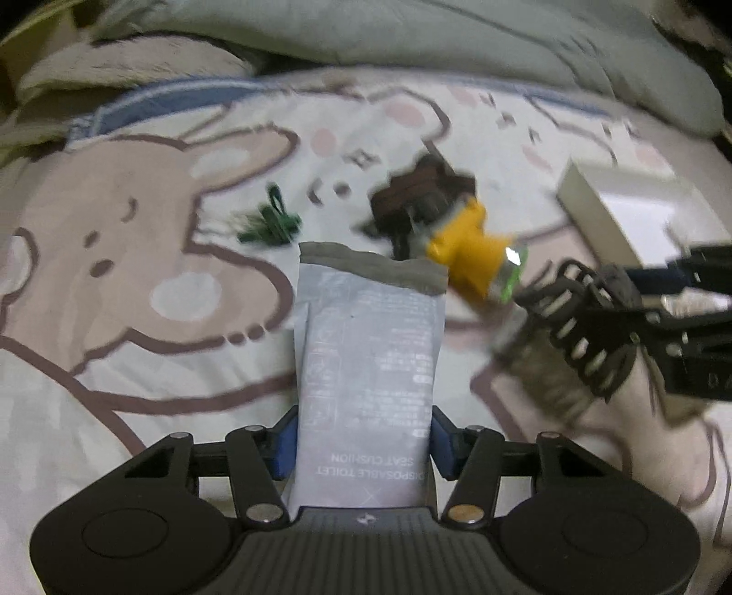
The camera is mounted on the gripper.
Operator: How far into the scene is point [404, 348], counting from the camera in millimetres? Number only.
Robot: 144
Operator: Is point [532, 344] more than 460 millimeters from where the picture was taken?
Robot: No
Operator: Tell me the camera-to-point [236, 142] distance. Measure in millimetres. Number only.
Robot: 323
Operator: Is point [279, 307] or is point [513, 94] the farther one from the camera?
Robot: point [513, 94]
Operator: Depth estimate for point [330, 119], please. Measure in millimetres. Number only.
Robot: 342
